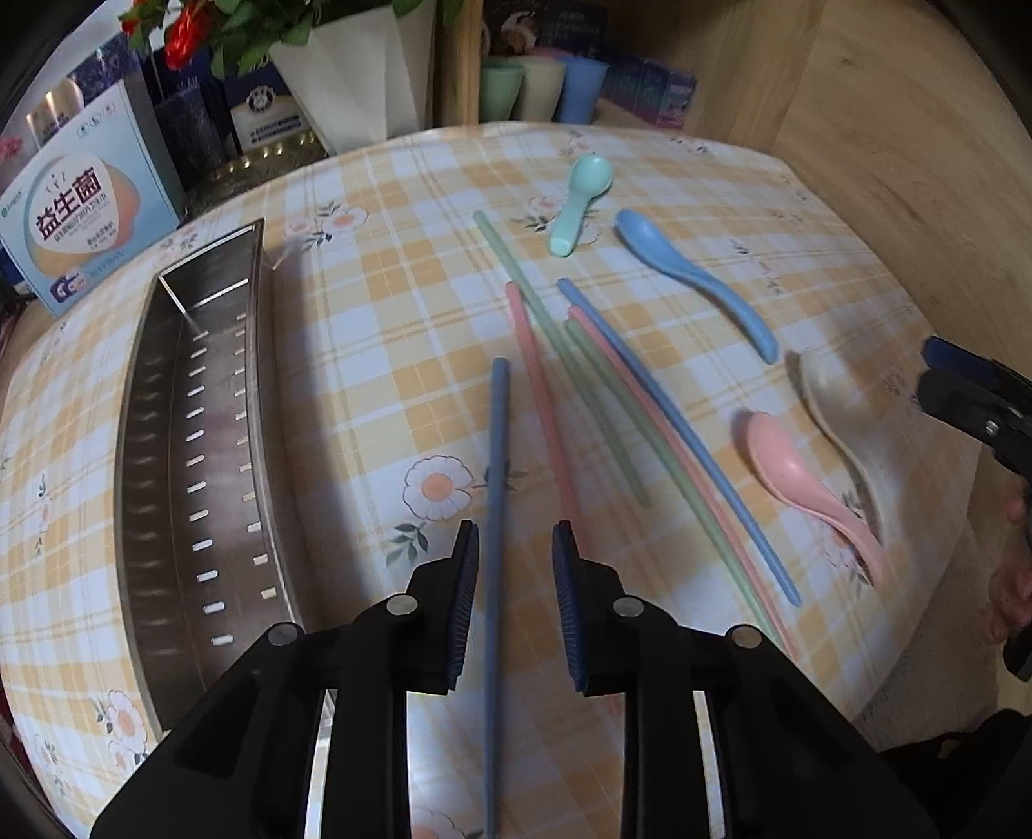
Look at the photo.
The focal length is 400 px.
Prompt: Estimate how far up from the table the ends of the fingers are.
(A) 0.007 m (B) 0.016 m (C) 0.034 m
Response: C

